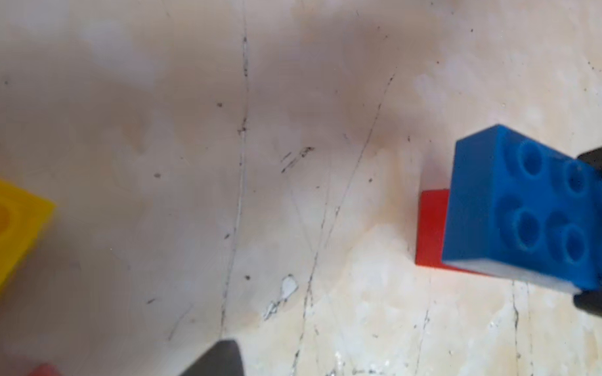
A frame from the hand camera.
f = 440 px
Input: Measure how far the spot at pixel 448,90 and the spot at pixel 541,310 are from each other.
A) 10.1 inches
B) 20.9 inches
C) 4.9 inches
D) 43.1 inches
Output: C
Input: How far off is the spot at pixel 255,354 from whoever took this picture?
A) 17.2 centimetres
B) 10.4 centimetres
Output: A
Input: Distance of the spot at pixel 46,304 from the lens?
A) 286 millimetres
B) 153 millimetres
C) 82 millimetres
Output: B
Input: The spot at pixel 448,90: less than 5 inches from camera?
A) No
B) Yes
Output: A
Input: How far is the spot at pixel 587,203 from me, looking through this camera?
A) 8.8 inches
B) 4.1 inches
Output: B
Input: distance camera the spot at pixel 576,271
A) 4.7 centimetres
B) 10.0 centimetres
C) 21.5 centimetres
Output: B
